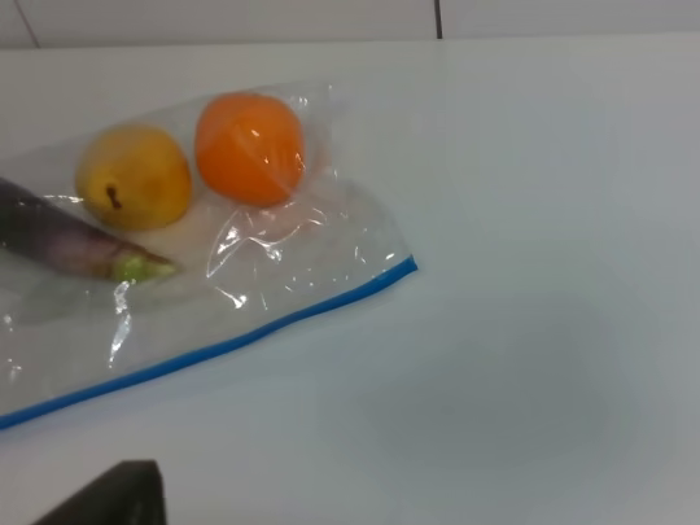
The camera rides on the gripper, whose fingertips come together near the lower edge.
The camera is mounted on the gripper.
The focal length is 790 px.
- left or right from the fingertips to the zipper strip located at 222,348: left
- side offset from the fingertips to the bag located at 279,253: 8.0 centimeters left
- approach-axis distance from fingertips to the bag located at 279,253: 39.3 centimeters
